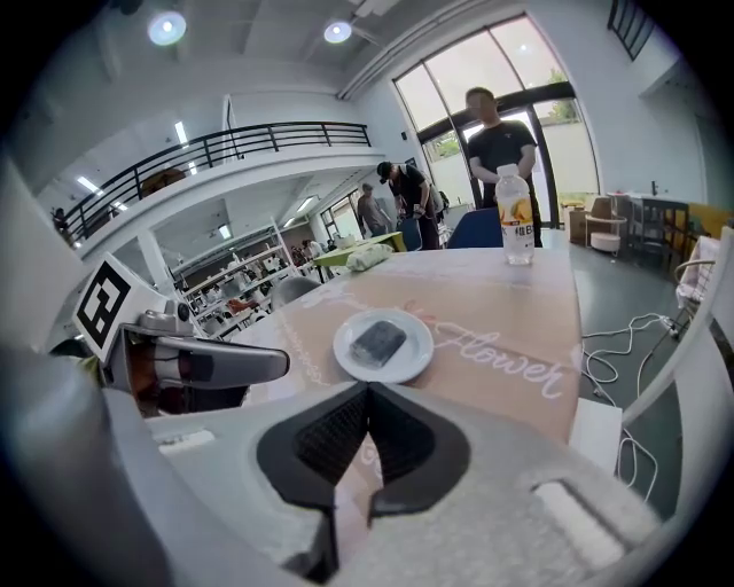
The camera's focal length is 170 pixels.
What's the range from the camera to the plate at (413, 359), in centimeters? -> 18.3 cm
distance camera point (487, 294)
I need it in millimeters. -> 249 mm
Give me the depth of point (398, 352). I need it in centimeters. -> 20.4 cm
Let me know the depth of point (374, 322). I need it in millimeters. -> 280 mm
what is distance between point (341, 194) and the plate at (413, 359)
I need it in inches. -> 206.2 in
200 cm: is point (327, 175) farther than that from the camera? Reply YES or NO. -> YES
